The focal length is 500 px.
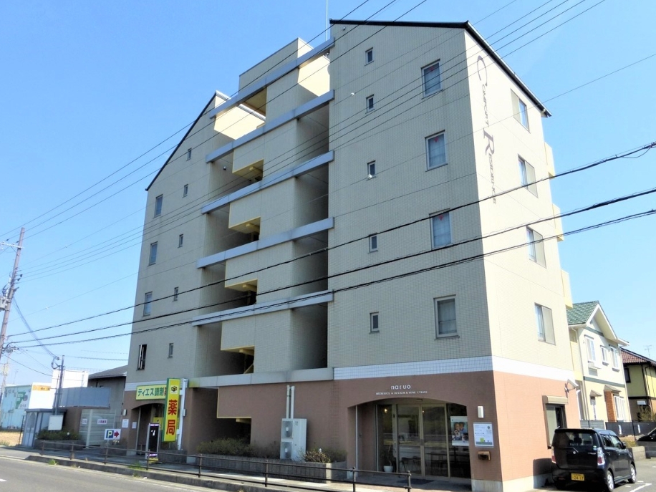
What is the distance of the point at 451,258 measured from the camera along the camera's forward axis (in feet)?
58.2

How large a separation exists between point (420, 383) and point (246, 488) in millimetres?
6611

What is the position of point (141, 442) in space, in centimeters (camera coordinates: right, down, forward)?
(-1119, 1181, 2986)

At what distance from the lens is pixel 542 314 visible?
808 inches

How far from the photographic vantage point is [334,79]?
24043mm

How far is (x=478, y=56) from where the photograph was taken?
2031 cm

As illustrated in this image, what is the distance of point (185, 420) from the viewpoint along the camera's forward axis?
25.9 m

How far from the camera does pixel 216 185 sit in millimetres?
30369

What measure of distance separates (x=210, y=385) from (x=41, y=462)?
9.03 metres

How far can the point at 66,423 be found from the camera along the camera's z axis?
36.4 m

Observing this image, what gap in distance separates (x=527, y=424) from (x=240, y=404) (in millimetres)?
12655

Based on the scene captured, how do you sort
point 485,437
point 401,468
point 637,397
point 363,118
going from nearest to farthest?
1. point 485,437
2. point 401,468
3. point 363,118
4. point 637,397

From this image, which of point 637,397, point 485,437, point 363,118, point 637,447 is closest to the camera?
point 485,437

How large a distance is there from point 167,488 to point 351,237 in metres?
11.4

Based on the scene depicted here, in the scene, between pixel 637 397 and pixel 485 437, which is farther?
pixel 637 397

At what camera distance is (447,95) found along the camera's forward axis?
19.5 meters

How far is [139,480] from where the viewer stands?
18137mm

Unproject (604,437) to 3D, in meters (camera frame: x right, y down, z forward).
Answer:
(8.61, 5.98, 15.47)

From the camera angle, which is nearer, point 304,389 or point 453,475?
point 453,475

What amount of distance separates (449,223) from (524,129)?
26.3 ft

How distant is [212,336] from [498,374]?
16914 millimetres

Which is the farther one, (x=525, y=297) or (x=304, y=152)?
(x=304, y=152)

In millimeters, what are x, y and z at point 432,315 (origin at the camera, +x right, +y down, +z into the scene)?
(3707, 2455, 17621)
